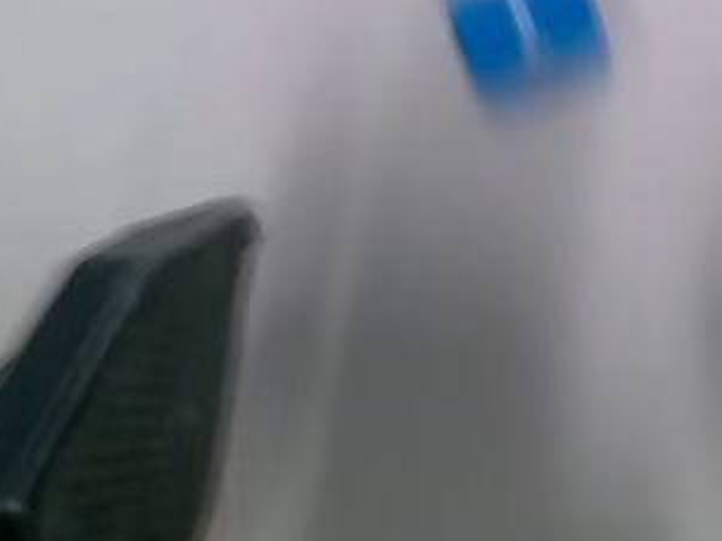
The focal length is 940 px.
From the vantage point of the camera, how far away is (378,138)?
0.19 meters

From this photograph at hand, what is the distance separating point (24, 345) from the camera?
0.07 meters

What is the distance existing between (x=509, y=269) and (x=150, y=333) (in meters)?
0.11

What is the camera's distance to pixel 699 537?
0.14 meters

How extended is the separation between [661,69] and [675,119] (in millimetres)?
11

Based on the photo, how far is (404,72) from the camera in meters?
0.19

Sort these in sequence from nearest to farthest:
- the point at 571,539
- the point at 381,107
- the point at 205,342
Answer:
the point at 205,342 < the point at 571,539 < the point at 381,107

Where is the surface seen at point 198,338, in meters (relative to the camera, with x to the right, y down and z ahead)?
(-0.014, 0.006, 0.085)

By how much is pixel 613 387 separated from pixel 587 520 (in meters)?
0.02

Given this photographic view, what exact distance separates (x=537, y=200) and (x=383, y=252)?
0.03m

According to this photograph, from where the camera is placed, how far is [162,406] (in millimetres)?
77

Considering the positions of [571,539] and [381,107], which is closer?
[571,539]

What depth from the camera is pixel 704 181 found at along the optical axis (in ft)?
0.54

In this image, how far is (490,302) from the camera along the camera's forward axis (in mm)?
170

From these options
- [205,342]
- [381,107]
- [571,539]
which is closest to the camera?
[205,342]

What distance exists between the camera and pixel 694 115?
168mm

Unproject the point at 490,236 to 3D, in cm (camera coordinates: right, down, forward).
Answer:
(2.4, -0.7, 17.5)

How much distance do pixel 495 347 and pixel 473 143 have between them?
41mm

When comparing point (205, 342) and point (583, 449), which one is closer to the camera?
point (205, 342)

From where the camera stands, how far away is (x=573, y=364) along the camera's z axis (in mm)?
162

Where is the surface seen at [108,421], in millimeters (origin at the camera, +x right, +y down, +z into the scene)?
(-17, 10, 69)
